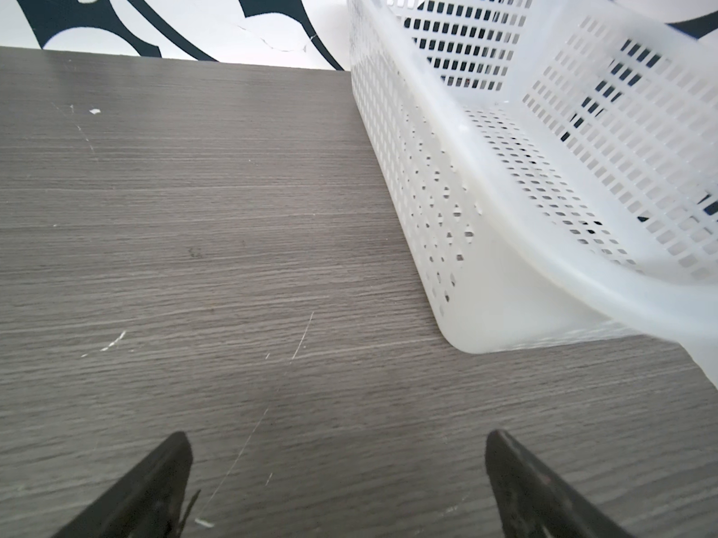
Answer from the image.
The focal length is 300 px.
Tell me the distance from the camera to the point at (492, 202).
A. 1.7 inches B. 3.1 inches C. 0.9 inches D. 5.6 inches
B
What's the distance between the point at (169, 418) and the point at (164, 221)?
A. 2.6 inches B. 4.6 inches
B
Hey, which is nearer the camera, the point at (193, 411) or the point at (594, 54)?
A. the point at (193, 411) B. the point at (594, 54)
A
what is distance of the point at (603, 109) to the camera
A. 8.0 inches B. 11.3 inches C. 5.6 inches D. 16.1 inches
B
